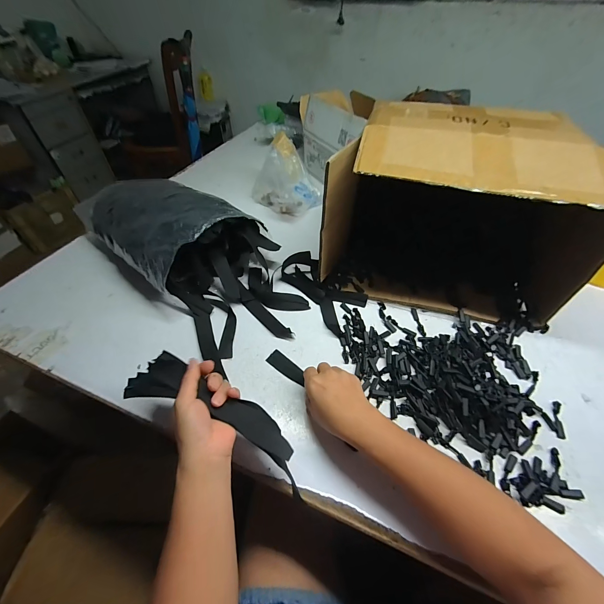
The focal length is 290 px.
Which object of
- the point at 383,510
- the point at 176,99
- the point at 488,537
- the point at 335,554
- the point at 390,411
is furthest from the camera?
the point at 176,99

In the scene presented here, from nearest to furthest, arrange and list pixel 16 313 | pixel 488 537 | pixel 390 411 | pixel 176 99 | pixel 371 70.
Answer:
pixel 488 537 < pixel 390 411 < pixel 16 313 < pixel 176 99 < pixel 371 70

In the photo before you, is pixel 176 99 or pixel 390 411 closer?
pixel 390 411

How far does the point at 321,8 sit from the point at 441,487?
2.52 m

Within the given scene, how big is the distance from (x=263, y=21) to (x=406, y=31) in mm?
981

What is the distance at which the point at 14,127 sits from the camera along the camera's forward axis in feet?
5.72

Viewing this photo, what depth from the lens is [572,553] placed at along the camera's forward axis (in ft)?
0.80

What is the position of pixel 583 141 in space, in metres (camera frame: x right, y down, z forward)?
(0.386, -0.220, 0.399)

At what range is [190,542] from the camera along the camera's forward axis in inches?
10.45

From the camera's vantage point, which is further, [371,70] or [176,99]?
[371,70]

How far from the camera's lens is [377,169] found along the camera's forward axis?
1.286ft

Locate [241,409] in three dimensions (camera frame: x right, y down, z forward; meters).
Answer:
(-0.072, 0.127, 0.343)

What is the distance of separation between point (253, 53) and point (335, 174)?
2.46m

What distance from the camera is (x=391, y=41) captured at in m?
1.85

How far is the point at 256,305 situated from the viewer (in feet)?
1.78

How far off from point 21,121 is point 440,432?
2.61 m

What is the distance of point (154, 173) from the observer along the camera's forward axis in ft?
6.70

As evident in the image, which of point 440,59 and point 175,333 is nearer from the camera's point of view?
point 175,333

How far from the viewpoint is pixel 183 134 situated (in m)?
1.92

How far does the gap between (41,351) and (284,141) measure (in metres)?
0.67

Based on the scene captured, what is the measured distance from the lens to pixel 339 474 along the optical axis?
36.2 cm

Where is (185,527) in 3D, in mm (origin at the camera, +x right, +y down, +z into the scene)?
(-107, 207, 268)

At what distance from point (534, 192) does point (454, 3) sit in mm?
2092
